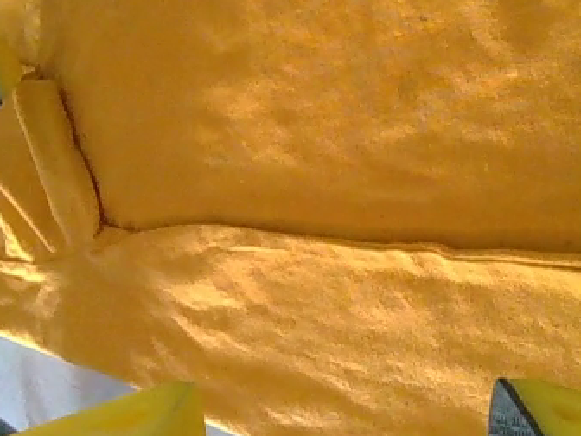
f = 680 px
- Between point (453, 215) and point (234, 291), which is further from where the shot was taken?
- point (234, 291)
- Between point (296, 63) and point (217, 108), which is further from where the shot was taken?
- point (217, 108)
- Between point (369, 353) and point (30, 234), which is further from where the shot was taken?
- point (30, 234)
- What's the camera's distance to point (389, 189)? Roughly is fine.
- approx. 23 centimeters
